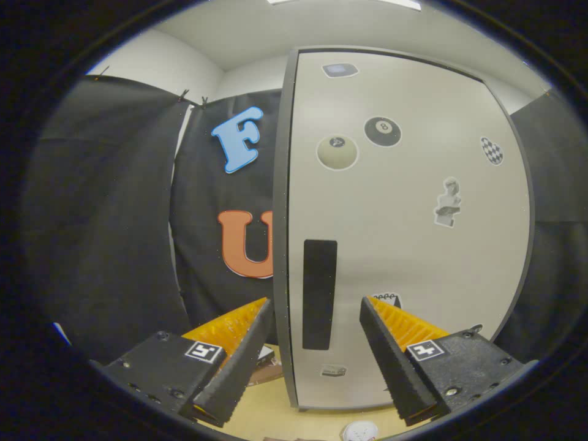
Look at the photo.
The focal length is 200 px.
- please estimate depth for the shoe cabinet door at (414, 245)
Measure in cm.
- approximately 20.6 centimeters
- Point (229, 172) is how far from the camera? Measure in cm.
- approximately 90.4 centimeters
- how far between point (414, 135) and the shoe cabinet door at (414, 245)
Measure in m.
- approximately 0.169 meters
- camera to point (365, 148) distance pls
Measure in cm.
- approximately 22.4 centimeters
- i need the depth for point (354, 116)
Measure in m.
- approximately 0.227 meters
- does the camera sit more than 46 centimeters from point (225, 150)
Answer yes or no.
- yes
